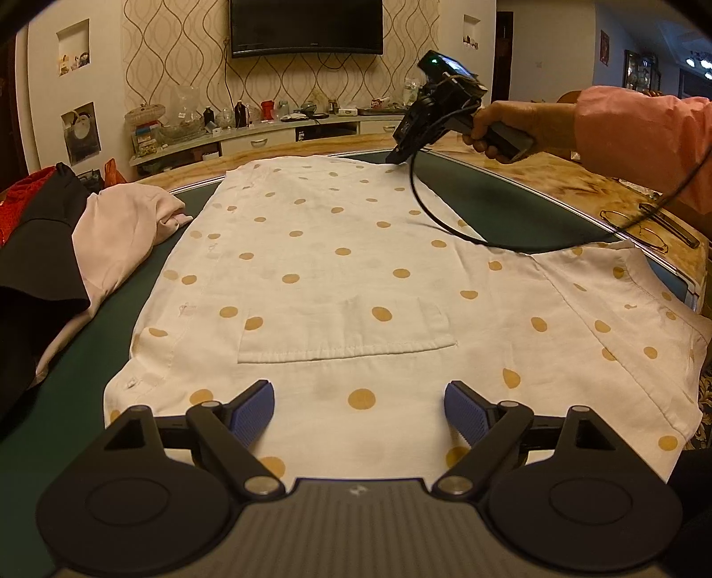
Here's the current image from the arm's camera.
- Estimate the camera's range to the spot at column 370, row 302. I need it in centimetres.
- around 20.7cm
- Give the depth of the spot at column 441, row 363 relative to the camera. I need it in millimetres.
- around 166mm
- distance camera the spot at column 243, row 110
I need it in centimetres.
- around 169.8cm
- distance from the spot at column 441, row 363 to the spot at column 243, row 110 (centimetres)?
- around 212.6cm
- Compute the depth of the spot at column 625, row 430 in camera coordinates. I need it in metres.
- around 0.123m
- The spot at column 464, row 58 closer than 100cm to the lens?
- no
